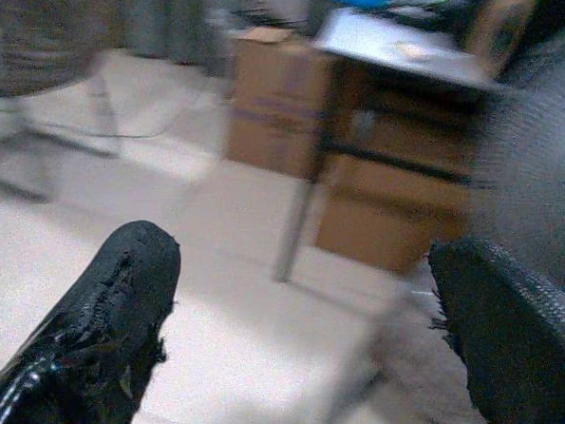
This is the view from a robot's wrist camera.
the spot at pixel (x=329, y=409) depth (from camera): 0.880 meters.
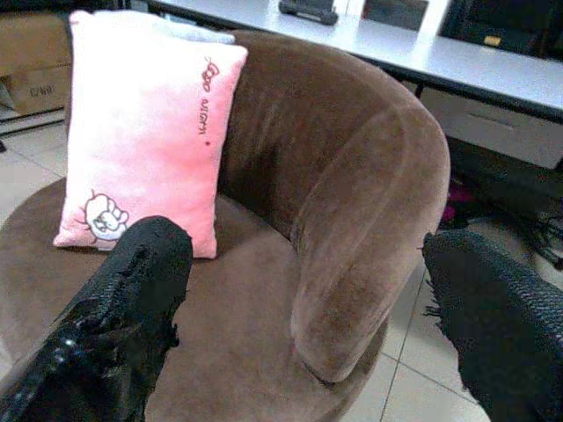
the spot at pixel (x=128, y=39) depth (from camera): 0.559 meters.
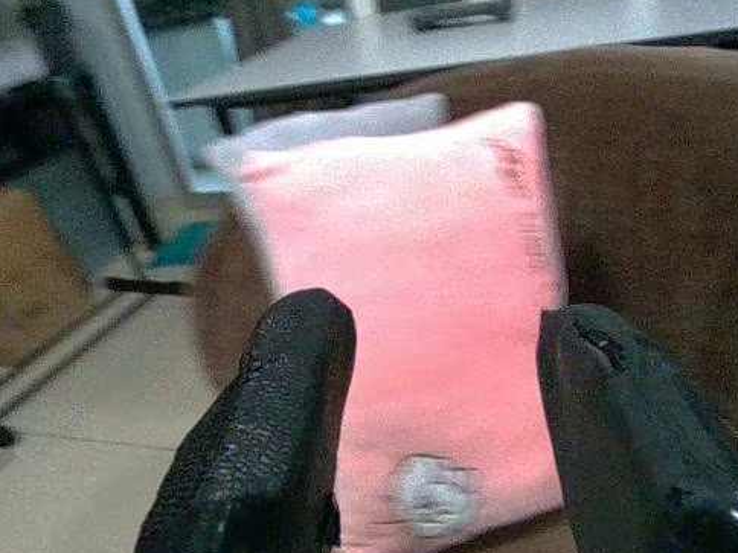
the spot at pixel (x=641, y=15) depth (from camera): 0.928 meters.
